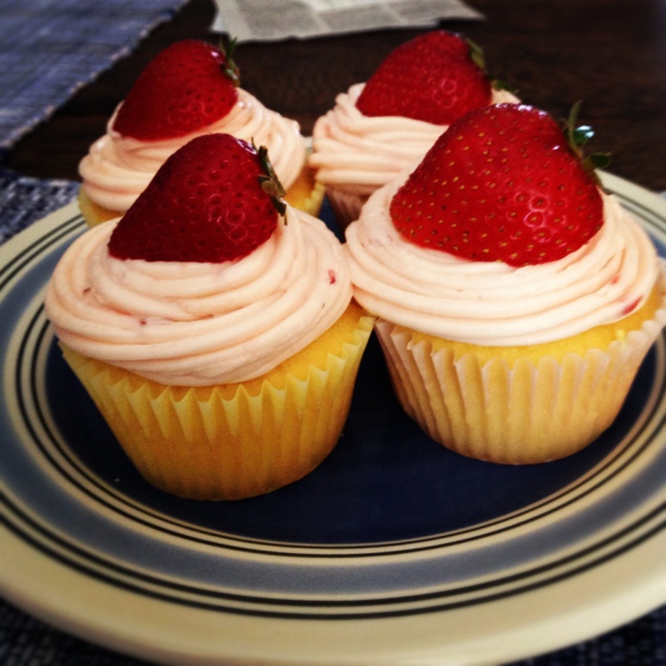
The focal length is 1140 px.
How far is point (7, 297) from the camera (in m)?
0.316
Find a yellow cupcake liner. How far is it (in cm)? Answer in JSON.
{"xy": [231, 420], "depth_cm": 26.2}
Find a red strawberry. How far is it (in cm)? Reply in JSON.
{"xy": [500, 191], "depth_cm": 25.9}
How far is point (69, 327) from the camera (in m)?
0.259
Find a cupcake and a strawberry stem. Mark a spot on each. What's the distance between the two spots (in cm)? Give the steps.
Cupcake: pixel (214, 327), depth ≈ 25.2 cm
Strawberry stem: pixel (581, 141), depth ≈ 26.3 cm
Difference in the image plane ≈ 9.4 cm
Depth difference = 26.3 - 25.2 = 1.1 cm
Straight-line distance = √(difference in the image plane² + depth difference²) = √(9.4² + 1.1²) = 9.5 cm
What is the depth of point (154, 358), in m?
0.251
